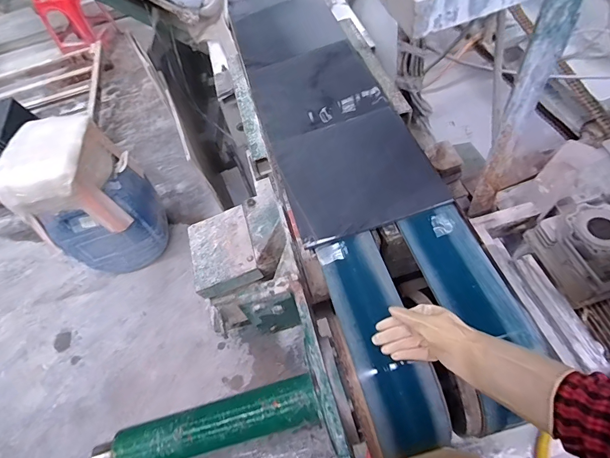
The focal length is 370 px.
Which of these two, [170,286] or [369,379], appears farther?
[170,286]

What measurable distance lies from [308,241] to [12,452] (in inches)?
54.91

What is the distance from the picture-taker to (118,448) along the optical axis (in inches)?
27.06

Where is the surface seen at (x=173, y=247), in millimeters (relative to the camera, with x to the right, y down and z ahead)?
(-629, 89, 1739)

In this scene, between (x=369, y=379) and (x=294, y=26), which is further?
(x=294, y=26)

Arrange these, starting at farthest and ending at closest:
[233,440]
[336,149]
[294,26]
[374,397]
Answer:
1. [294,26]
2. [336,149]
3. [233,440]
4. [374,397]

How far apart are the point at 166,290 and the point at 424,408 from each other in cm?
128.9

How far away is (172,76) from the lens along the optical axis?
1.606m

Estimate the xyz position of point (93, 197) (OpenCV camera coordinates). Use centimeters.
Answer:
(-74.1, -10.8, 126.0)

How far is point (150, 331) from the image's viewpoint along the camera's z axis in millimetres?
1502

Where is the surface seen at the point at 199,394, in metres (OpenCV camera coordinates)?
(-0.386, 0.602, 1.335)

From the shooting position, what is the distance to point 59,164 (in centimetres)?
115.6

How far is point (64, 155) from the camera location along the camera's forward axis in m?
1.183

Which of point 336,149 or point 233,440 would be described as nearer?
point 233,440

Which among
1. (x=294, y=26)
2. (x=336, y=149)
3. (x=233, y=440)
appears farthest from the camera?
(x=294, y=26)

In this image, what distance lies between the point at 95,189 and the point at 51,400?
83.3cm

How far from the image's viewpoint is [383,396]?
593 millimetres

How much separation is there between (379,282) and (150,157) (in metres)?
1.770

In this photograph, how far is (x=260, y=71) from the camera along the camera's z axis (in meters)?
1.071

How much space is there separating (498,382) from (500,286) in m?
0.218

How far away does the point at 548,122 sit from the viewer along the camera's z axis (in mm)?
1550

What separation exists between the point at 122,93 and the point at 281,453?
7.580 ft

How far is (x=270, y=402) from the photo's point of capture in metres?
0.692
